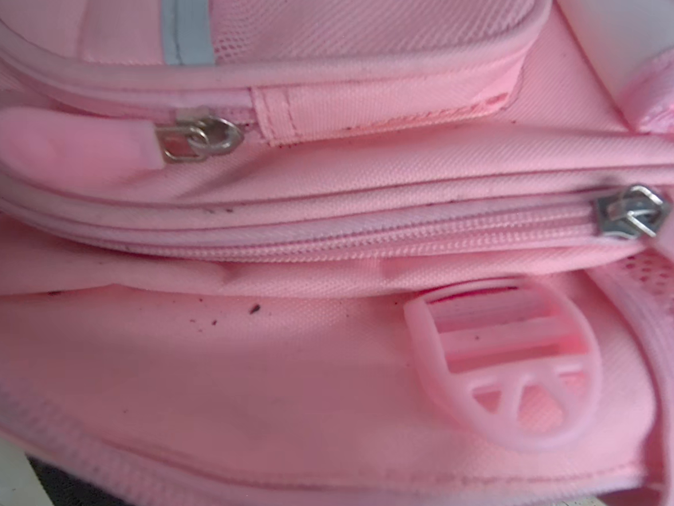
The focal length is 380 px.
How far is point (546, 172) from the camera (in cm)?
8.9
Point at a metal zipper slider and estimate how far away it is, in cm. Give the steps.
Position in the image: (203, 136)
Endpoints: (159, 146), (233, 123)
Apparent span = sqrt((233 - 159)**2 + (146 - 123)**2) = 77 px
Physical span ~ 1.9 cm
Depth = focal length * physical span / apparent span = 380 * 1.9 / 77 = 9.4 cm
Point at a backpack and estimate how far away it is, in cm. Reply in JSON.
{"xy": [367, 258], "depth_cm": 9.6}
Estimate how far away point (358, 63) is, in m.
0.09
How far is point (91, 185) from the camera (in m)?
0.10
